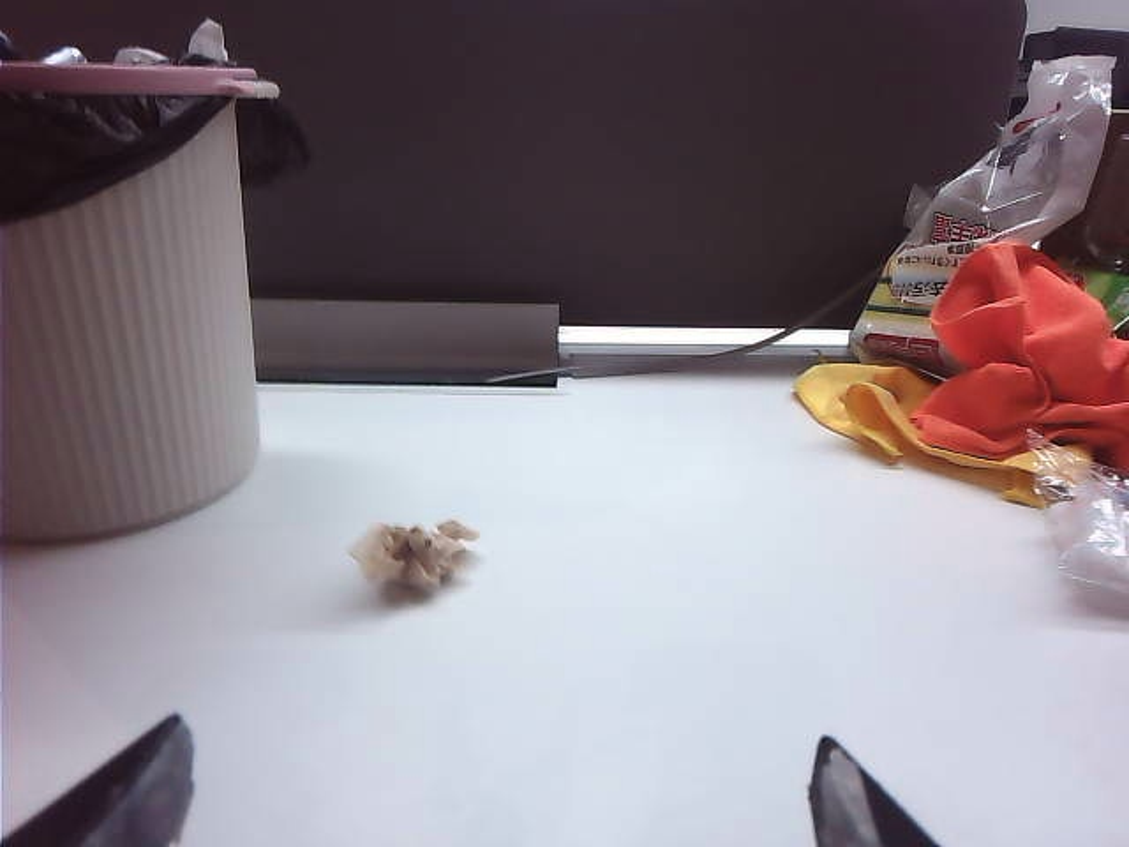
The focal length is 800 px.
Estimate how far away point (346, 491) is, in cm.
53.0
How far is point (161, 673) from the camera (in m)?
0.366
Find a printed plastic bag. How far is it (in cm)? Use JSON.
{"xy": [981, 212], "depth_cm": 68.1}
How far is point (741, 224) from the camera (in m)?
0.790
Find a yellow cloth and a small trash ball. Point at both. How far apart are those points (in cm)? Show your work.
Yellow cloth: pixel (882, 415), depth ≈ 60.4 cm
Small trash ball: pixel (411, 553), depth ≈ 42.4 cm
Gap in the image plane ≈ 32.6 cm
Depth gap = 60.4 - 42.4 = 18.0 cm
Distance = √(gap in the image plane² + depth gap²) = √(32.6² + 18.0²) = 37.2 cm
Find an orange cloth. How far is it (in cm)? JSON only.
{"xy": [1032, 364], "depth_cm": 58.4}
